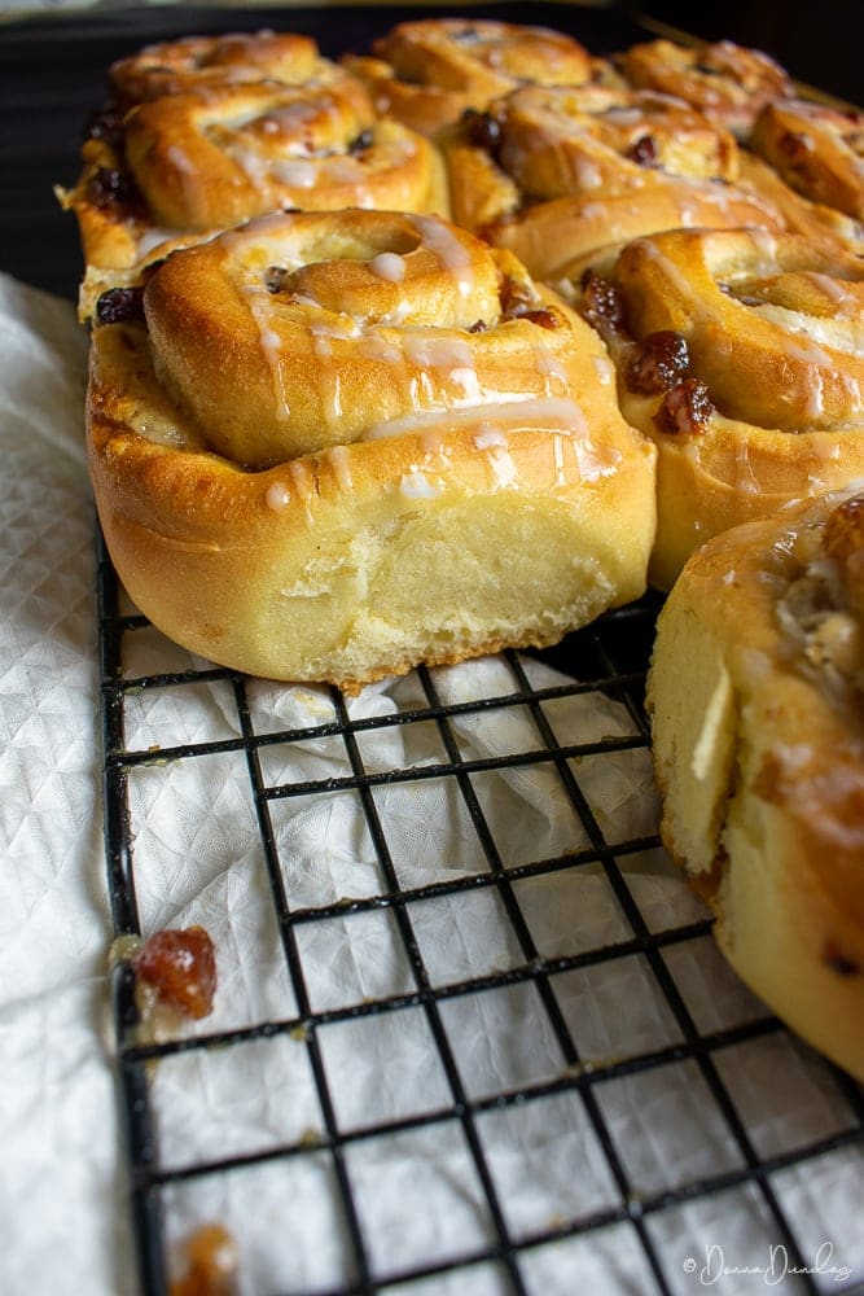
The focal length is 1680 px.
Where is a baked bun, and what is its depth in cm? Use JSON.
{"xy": [360, 451], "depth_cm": 23.3}
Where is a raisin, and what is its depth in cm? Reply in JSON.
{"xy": [180, 970], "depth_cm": 20.8}
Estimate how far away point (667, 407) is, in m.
0.253
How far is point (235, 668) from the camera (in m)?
0.242
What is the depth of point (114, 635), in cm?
25.1
